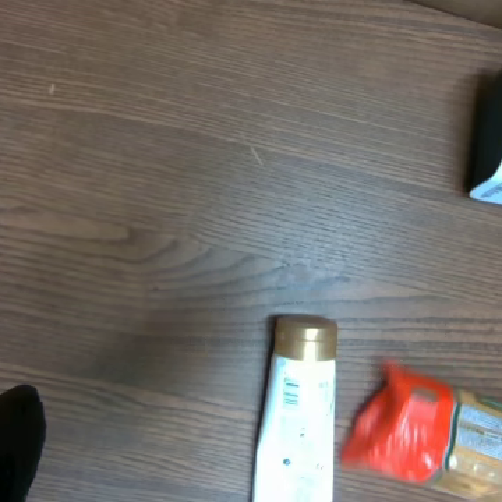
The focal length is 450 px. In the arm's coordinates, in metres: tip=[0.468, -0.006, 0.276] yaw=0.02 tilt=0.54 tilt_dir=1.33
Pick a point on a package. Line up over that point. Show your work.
Package: pixel (437, 434)
Going straight down, the gripper lands at: (222, 314)
Gap right in the image ≈ 0.169 m
Gap up in the image ≈ -0.091 m
Image right, in the arm's axes = (cos(yaw), sin(yaw)) = (cos(0.02), sin(0.02)) = (1.000, 0.020)
Image up, in the arm's axes = (-sin(yaw), cos(yaw)) = (-0.020, 1.000)
Move = gap right × image right + gap up × image up = 0.169 × (1.000, 0.020) + (-0.091) × (-0.020, 1.000) = (0.171, -0.088) m
New position = tip + move = (0.468, -0.006) + (0.171, -0.088) = (0.639, -0.094) m
Distance to move = √(0.171² + (-0.088)²) = 0.192 m
Lined up before the move (within 0.02 m)? 0.192 ≥ 0.02, so no
